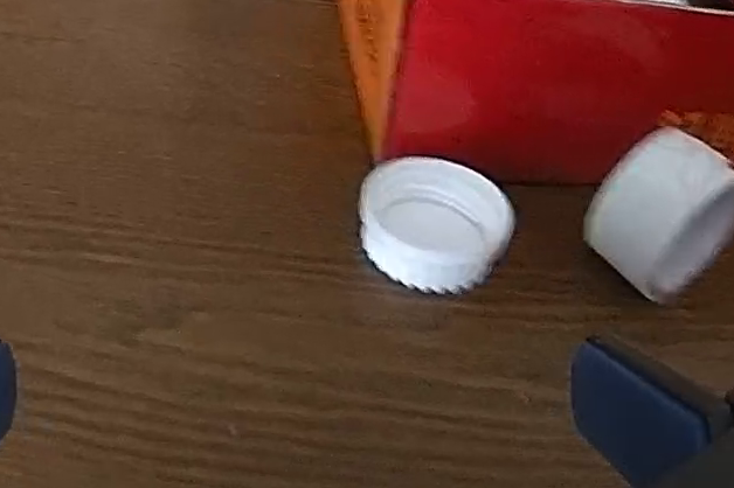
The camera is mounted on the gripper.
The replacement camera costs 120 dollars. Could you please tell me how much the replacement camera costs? The replacement camera costs 120 dollars.
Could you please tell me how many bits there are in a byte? Eight bits
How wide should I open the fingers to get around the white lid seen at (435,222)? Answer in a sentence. The breadth of the white lid seen at (435,222) is about 0.043 metres.
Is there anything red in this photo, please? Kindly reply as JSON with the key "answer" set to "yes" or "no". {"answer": "yes"}
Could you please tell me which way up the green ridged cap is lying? The ridged cap is actually white rather than green, and it is lying with its open side up.
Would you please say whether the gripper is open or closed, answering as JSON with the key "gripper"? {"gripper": "open"}
